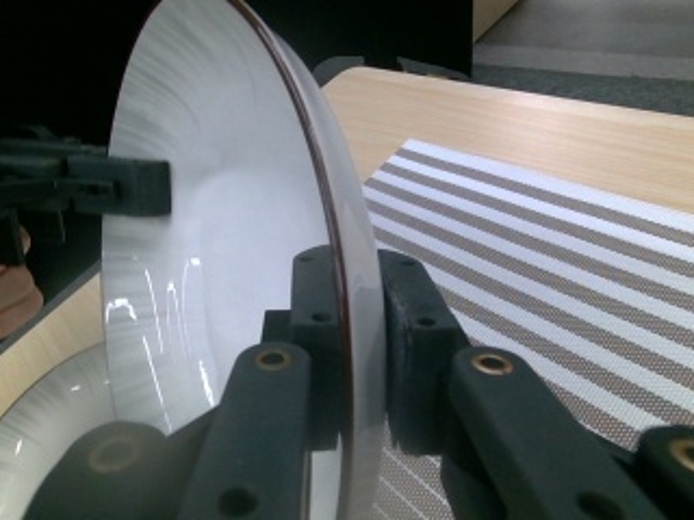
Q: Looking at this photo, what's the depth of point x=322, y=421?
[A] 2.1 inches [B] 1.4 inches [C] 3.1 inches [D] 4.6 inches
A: [C] 3.1 inches
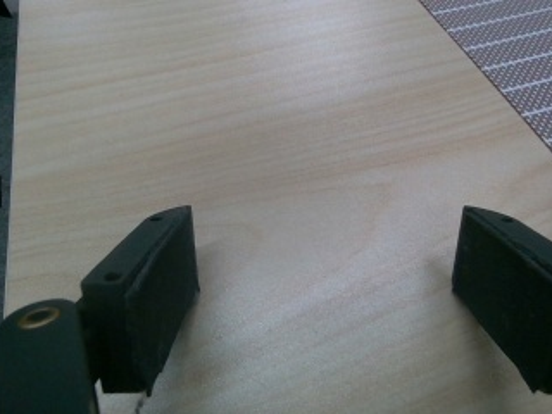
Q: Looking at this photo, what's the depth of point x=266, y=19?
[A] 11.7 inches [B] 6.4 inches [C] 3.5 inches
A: [B] 6.4 inches
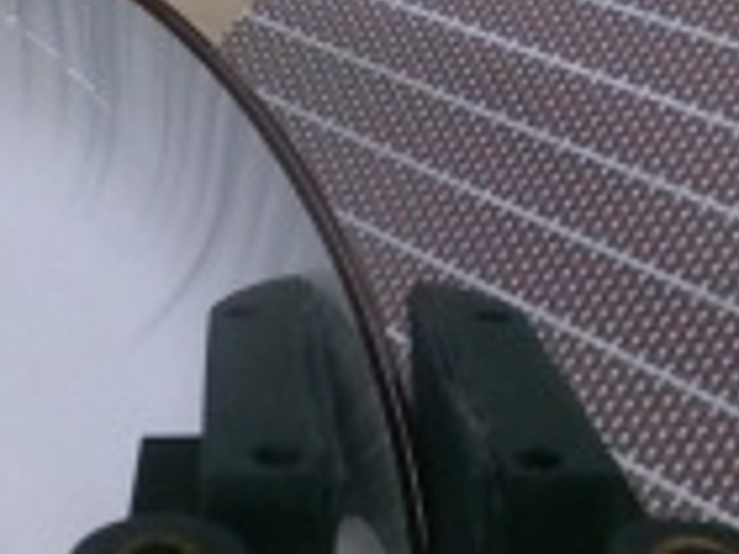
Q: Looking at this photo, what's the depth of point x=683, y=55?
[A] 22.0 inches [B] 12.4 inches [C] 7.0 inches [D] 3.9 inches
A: [C] 7.0 inches
